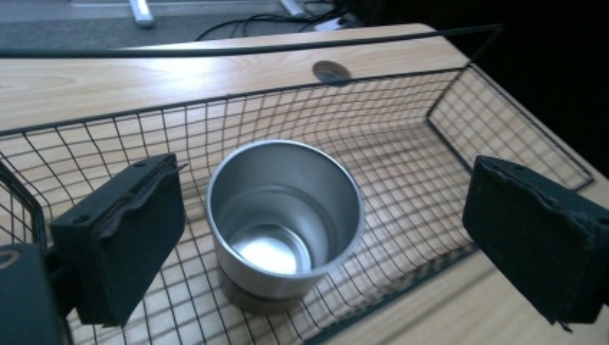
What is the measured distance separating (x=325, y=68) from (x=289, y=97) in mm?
76

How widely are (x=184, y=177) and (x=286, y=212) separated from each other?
0.302 feet

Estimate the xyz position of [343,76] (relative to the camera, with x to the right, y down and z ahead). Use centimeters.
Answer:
(4.7, -11.5, 37.4)

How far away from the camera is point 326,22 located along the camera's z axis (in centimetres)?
167.6

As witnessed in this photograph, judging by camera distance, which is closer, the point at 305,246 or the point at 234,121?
the point at 305,246

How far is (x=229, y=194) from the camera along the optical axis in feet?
0.60

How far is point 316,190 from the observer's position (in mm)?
193

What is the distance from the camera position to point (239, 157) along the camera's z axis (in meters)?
0.17

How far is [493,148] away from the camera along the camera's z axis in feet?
1.17

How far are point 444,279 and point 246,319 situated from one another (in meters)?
0.15

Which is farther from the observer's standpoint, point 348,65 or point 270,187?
point 348,65

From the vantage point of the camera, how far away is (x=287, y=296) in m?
0.16

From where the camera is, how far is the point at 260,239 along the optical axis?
21.5 cm

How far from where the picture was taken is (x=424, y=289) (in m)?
0.23

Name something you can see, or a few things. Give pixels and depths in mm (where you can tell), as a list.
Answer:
- black wire basket (447, 117)
- steel cup (283, 216): 214 mm

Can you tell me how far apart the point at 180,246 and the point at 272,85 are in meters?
0.20

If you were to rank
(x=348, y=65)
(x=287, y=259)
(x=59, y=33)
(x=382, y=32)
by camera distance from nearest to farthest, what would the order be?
(x=287, y=259) → (x=348, y=65) → (x=382, y=32) → (x=59, y=33)

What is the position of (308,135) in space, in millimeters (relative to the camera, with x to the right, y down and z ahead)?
(3, -36, 305)
